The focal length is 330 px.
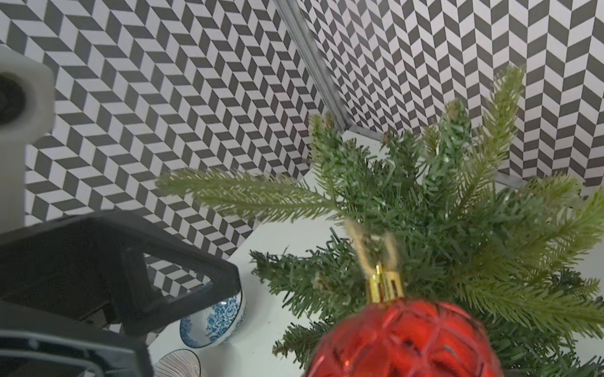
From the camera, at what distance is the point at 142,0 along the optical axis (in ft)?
1.894

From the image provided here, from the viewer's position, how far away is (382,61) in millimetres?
584

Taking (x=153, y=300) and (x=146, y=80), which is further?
(x=146, y=80)

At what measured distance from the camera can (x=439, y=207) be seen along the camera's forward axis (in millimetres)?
157

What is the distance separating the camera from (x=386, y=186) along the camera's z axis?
0.180 meters

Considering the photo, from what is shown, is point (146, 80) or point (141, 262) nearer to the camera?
point (141, 262)

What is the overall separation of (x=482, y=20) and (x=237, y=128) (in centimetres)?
48.9

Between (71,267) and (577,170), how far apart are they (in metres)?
0.551

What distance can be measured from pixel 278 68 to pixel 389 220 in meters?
0.622

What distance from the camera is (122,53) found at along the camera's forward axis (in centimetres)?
58.4

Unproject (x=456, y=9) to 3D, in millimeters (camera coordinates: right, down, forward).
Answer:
(199, -215, 404)

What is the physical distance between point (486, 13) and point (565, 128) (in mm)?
175

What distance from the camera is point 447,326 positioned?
67 mm

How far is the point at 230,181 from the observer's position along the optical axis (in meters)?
0.231

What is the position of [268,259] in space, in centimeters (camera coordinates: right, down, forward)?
(-1.7, 4.0, 20.3)

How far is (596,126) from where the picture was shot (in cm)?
34.7

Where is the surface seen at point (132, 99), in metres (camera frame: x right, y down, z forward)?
(-0.259, -0.130, 0.609)

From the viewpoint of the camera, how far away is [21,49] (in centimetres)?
52.6

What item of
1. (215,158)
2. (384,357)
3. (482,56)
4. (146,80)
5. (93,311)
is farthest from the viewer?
(215,158)

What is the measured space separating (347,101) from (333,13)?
194 mm

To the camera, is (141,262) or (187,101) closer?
(141,262)

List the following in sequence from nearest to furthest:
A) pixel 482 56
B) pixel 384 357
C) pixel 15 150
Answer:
pixel 384 357, pixel 15 150, pixel 482 56

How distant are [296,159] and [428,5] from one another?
46.0cm
